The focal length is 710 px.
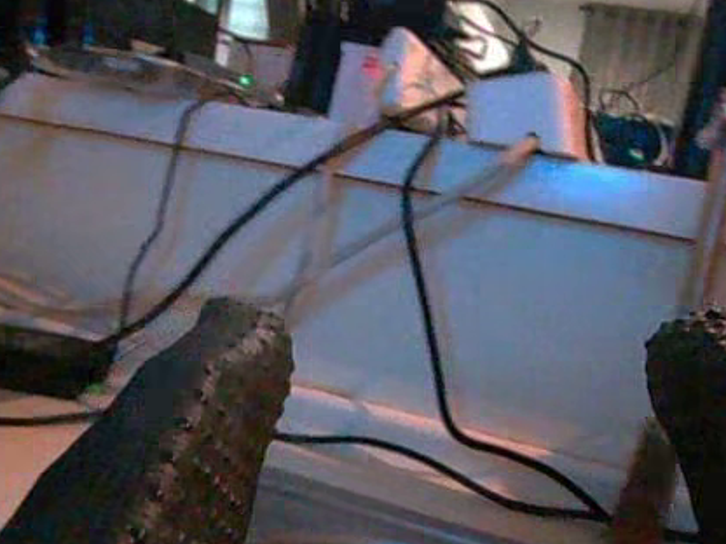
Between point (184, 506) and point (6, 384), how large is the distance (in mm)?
536

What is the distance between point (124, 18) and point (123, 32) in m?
0.012

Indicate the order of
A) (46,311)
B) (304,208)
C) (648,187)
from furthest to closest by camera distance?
1. (46,311)
2. (304,208)
3. (648,187)

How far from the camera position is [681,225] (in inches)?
16.04

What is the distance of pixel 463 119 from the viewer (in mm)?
482

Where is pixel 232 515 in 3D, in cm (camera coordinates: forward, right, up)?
(7.9, -1.4, -2.7)

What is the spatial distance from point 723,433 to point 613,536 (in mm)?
358

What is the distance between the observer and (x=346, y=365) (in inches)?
20.01

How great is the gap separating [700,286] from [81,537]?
1.248 feet

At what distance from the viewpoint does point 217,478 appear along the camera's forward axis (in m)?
0.075

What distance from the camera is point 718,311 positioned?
0.304 ft

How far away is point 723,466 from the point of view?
0.080 metres

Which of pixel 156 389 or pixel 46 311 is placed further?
pixel 46 311

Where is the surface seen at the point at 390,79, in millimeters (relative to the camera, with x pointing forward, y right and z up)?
(482, 19, 133)

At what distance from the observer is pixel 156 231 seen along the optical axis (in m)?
0.539

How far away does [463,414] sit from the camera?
47.7 cm

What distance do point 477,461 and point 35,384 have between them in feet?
1.078

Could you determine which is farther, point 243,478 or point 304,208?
point 304,208

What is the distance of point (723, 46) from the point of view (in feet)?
1.602

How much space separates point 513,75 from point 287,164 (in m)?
0.168

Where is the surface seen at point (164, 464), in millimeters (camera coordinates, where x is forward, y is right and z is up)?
(66, -18, -18)

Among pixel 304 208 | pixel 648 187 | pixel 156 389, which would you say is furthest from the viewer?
pixel 304 208

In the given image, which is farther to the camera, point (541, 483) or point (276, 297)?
point (276, 297)
